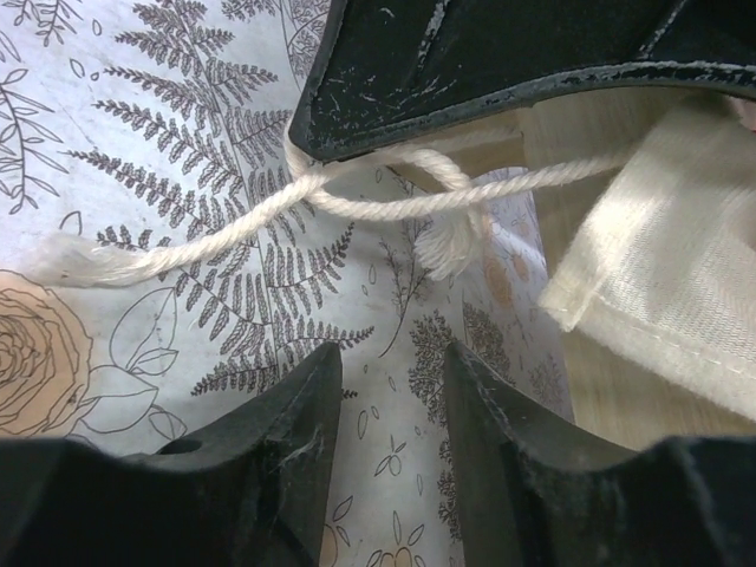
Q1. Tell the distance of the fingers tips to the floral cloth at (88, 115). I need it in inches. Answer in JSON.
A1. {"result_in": 4.1}

